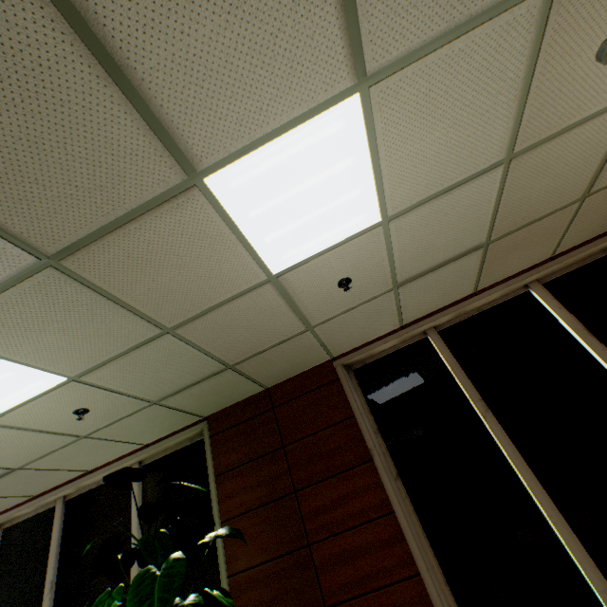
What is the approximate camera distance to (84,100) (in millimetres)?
1269

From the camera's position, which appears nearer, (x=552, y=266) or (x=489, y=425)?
(x=489, y=425)

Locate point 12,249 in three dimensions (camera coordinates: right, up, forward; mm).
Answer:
(-1585, 292, 1654)

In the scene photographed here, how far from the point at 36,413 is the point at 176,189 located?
2808mm

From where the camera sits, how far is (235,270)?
2.29m

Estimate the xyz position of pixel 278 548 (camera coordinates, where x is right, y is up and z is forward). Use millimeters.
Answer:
(-271, -2646, 3275)

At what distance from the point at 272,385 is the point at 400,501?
6.53 feet

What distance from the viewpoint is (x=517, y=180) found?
8.17 feet

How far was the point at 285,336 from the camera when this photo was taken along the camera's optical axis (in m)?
3.27

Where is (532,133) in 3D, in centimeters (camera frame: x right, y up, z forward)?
(162, 121, 215)

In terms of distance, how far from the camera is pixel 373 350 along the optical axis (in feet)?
13.1

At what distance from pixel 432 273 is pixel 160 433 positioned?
414 cm

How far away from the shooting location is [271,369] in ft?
12.4

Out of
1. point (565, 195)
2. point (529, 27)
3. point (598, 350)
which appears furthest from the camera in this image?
point (598, 350)

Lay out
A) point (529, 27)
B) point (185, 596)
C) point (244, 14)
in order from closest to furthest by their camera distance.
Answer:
point (244, 14), point (529, 27), point (185, 596)

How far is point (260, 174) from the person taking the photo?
5.78ft

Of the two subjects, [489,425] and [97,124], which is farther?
[489,425]

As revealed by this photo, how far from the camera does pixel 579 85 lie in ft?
6.46

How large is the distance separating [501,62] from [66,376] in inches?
152

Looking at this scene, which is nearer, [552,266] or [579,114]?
[579,114]

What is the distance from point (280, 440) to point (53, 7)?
3948mm

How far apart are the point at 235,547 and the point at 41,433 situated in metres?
2.46

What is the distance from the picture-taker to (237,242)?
2088mm
